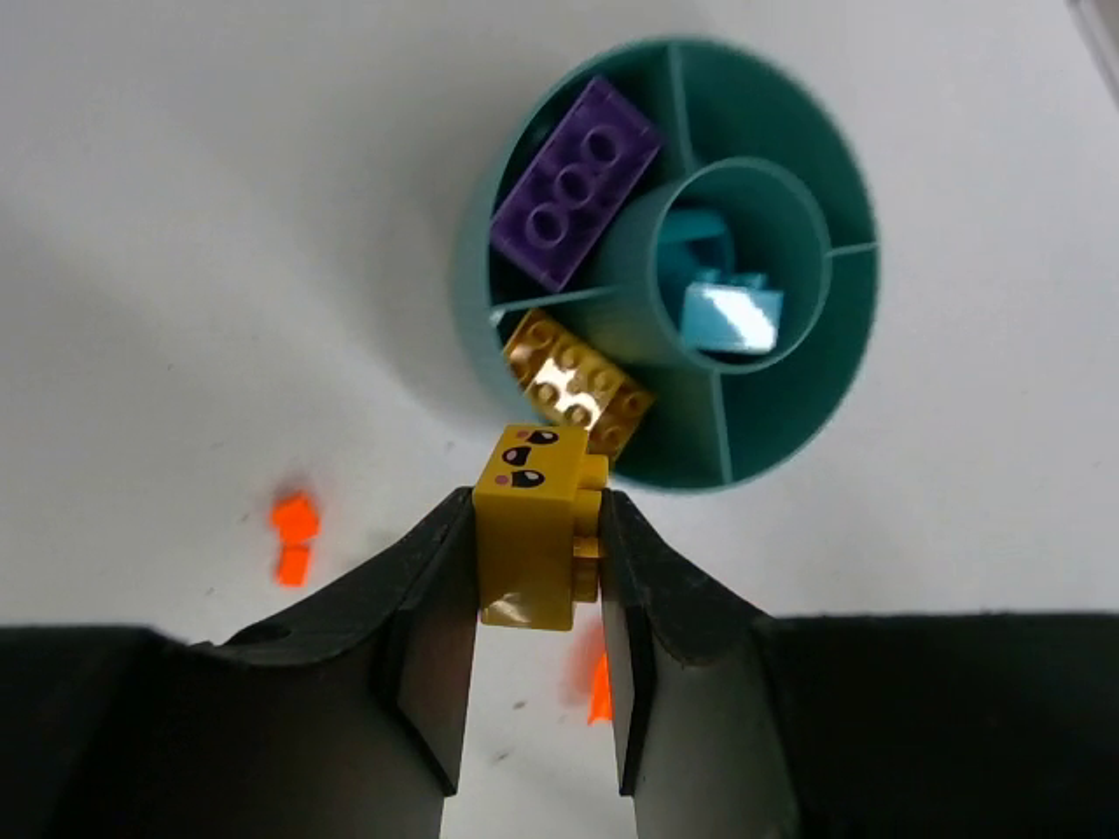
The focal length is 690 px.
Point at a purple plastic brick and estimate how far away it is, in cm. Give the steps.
Position in the image: (577, 182)
Edges: (519, 265), (630, 105)
Apparent size = sqrt((630 - 519)^2 + (265 - 105)^2) = 195 px
Physical size ≈ 6.5 cm
Distance from the camera = focal length * physical size / apparent size = 690 * 6.5 / 195 = 23.0 cm
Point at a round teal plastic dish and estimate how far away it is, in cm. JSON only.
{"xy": [791, 236], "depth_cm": 22.0}
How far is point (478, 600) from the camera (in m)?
0.133
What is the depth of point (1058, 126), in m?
0.397
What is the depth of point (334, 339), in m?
0.281
